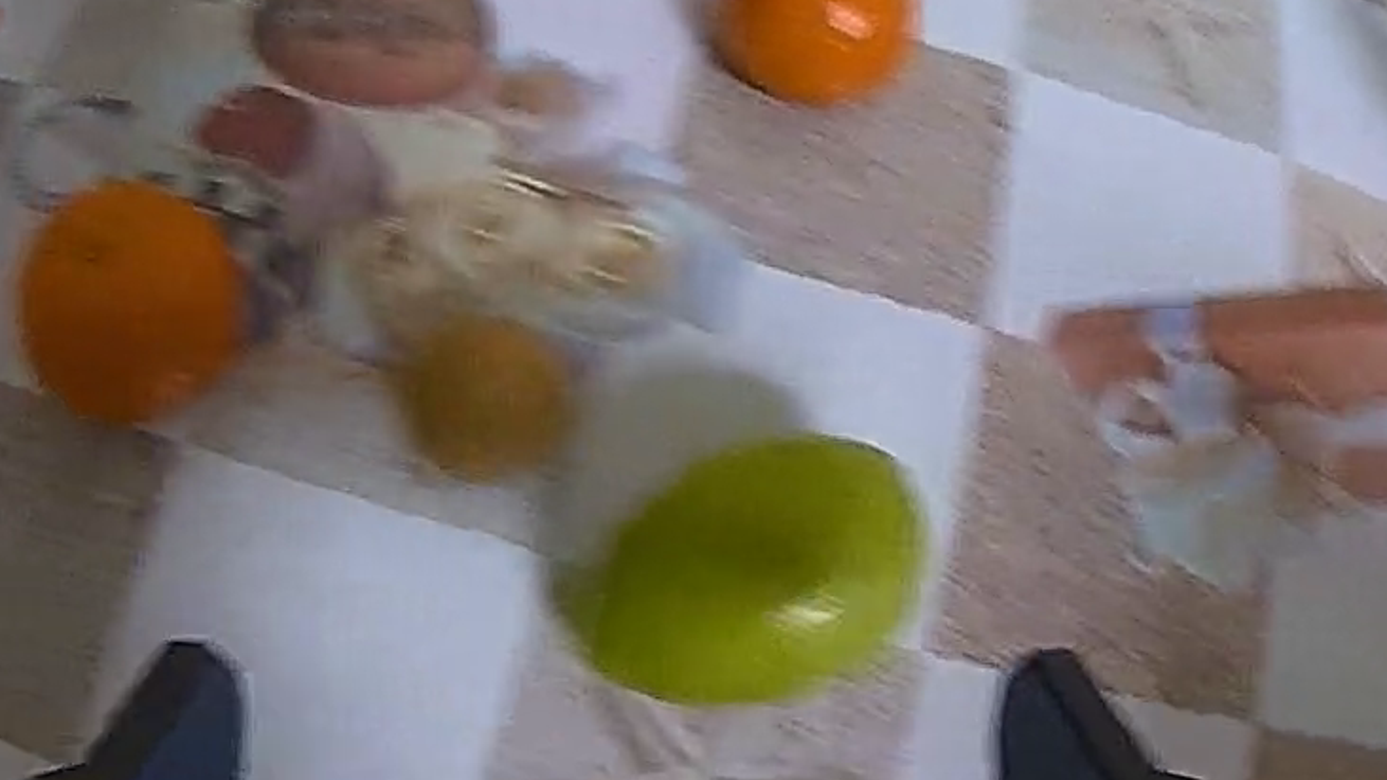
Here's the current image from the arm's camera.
If I tell a helper to swap the kiwi-like brown fruit located at <486, 394> with the green apple, in which direction would they carry the green apple across the image, right or left?

left

In the camera image, the kiwi-like brown fruit located at <486, 394> is present on which side of the green apple: left or right?

left

Rotate this image 180 degrees: would the green apple then appear lower than the kiwi-like brown fruit located at <486, 394>?

no

